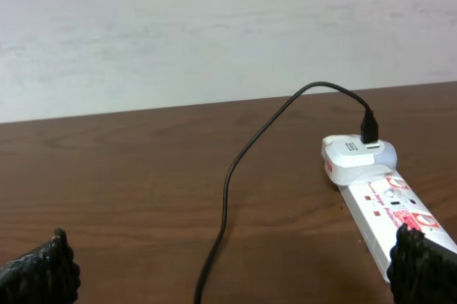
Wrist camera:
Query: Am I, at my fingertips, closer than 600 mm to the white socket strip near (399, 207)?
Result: Yes
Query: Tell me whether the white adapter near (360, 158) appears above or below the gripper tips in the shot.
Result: In the shot, the white adapter near (360, 158) is above the gripper tips.
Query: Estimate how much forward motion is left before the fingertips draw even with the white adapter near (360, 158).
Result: The white adapter near (360, 158): 225 mm.
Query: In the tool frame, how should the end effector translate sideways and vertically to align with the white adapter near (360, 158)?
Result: The alignment correction needed for the white adapter near (360, 158) in gripper coordinates is 135 mm to the right and 71 mm down.
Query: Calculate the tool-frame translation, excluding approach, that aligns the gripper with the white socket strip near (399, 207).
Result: It's 162 mm to the right and 103 mm down.
